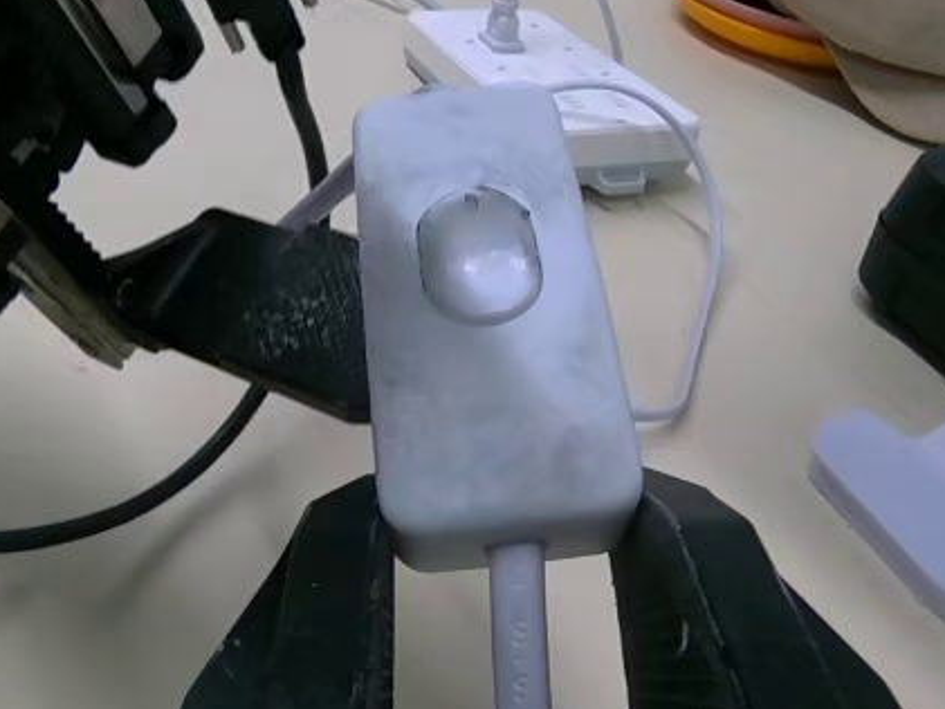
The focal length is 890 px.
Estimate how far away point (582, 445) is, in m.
0.087
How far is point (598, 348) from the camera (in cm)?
9.2
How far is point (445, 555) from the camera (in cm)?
9.0
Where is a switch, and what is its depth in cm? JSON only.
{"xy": [485, 319], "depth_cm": 9.2}
